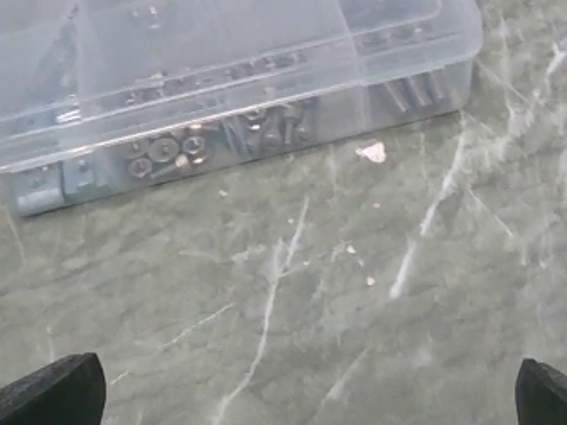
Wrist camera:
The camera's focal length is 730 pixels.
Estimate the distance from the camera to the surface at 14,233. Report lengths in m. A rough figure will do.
0.31 metres
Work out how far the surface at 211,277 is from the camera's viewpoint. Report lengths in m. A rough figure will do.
0.28 metres
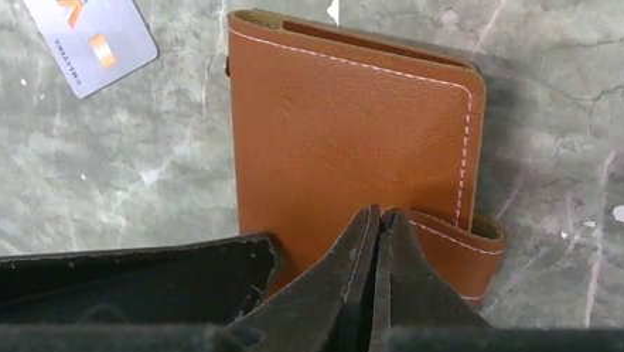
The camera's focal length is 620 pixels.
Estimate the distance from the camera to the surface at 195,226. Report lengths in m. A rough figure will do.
0.24 metres
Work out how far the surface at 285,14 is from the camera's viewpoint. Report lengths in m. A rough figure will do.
0.17 metres
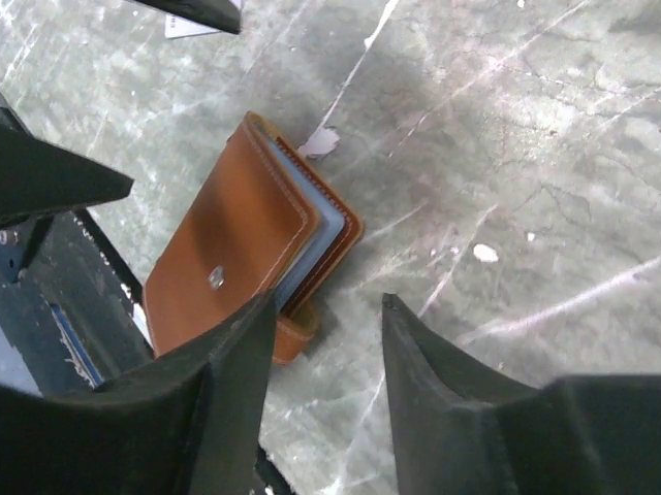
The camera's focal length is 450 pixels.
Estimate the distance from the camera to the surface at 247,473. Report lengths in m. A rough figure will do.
0.10 metres
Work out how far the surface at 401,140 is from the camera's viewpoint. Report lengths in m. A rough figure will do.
0.17 metres
